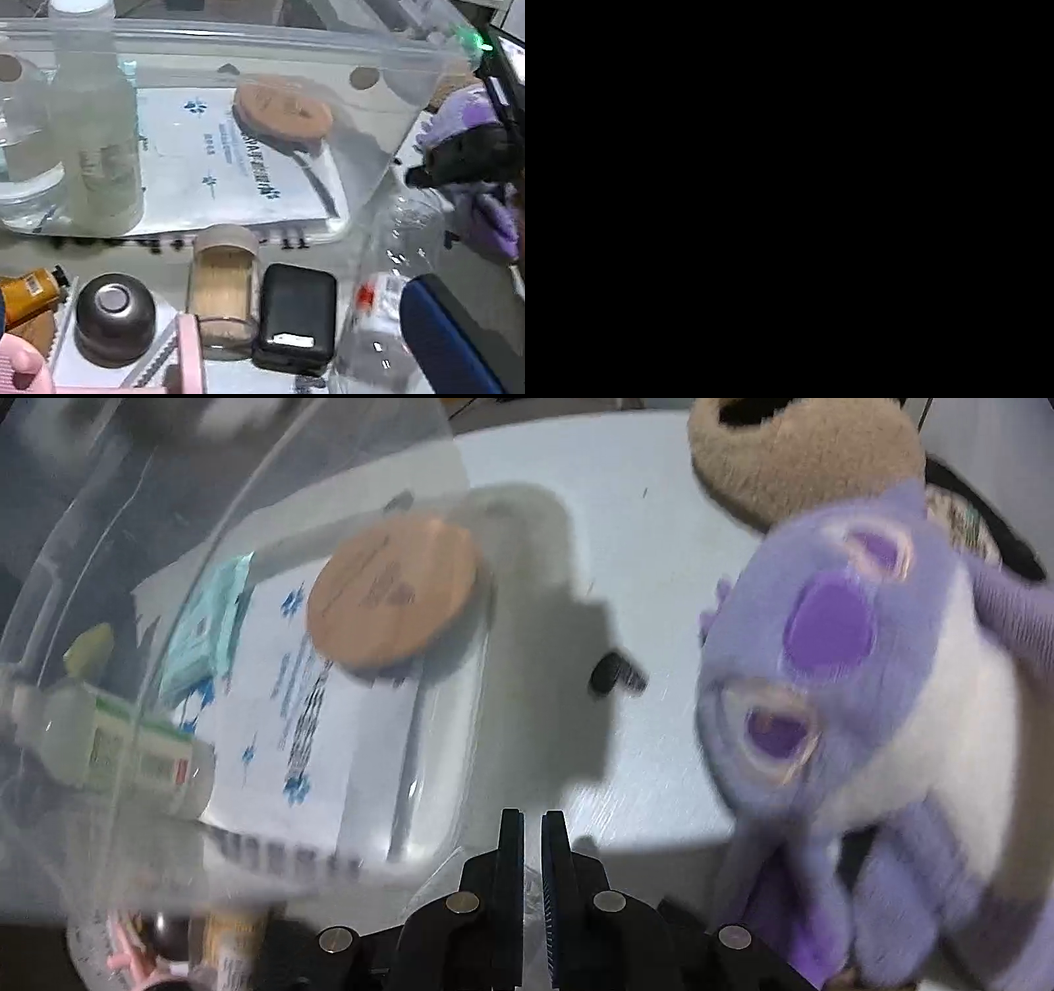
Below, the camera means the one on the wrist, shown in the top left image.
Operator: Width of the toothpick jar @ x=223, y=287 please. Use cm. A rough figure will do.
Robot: My estimate is 5 centimetres.
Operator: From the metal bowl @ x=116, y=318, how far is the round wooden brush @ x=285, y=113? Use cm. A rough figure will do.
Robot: Approximately 17 centimetres.
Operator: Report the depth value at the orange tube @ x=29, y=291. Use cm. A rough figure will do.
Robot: Roughly 31 centimetres from the viewpoint.
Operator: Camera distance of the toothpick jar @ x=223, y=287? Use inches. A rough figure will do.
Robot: I'd say 13 inches.
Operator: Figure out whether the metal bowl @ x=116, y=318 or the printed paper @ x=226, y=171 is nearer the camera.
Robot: The metal bowl sits closer.
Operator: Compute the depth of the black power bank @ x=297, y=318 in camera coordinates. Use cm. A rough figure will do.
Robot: About 32 centimetres.
